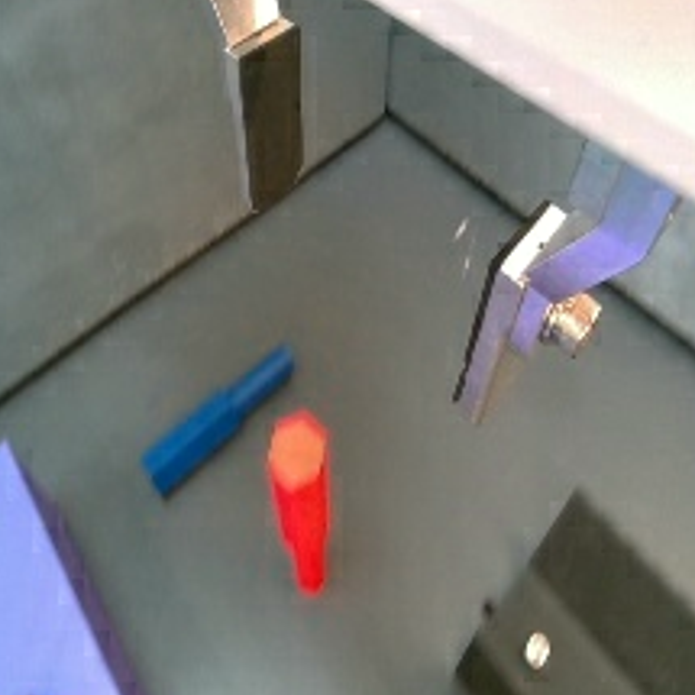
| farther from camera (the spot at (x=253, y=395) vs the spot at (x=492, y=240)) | the spot at (x=492, y=240) |
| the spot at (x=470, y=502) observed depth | 29 cm |
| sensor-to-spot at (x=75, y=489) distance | 29 cm |
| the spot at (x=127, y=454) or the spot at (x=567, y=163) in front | the spot at (x=127, y=454) |
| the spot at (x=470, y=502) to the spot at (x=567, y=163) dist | 22 cm |
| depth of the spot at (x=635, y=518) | 29 cm |
